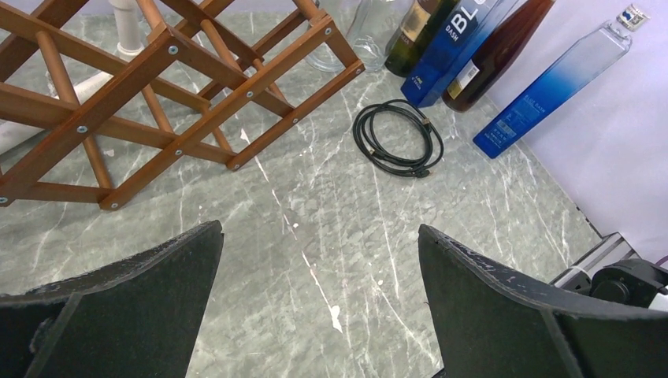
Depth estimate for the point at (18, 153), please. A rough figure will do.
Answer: 40 cm.
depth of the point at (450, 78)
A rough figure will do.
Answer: 65 cm.
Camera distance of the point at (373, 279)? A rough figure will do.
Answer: 48 cm.
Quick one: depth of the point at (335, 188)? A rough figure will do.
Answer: 53 cm.
